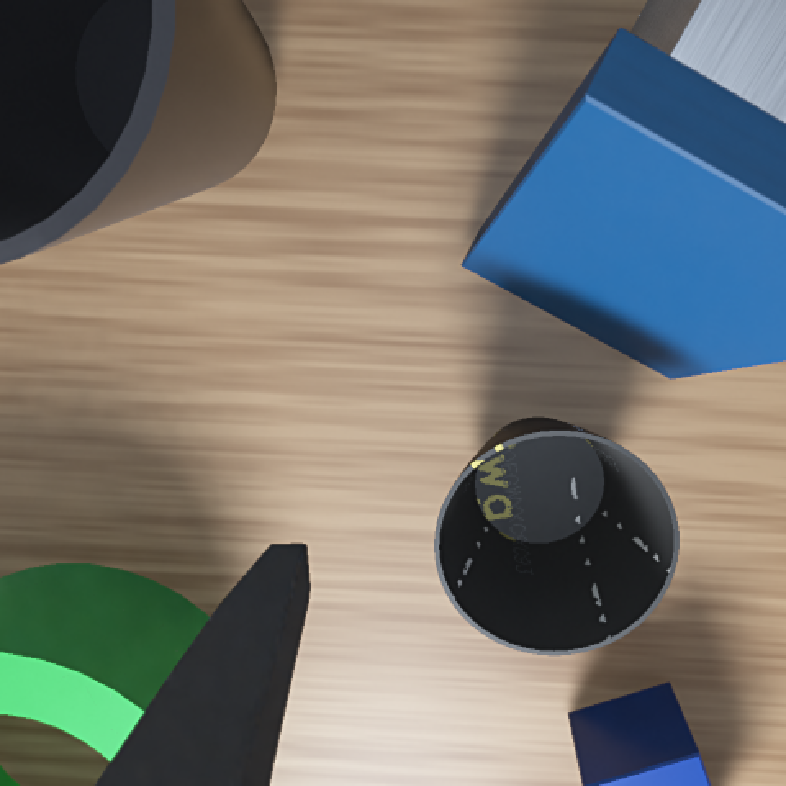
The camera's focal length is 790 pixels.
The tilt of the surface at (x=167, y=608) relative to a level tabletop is 90°.
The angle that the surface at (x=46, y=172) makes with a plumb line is 6°.
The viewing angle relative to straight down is 15°.
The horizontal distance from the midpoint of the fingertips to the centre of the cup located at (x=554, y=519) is 0.4 inches.
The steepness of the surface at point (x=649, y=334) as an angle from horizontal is 71°.
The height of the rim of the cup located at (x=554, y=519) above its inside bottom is 1.6 inches.
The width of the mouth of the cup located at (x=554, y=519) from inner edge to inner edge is 2.1 inches.
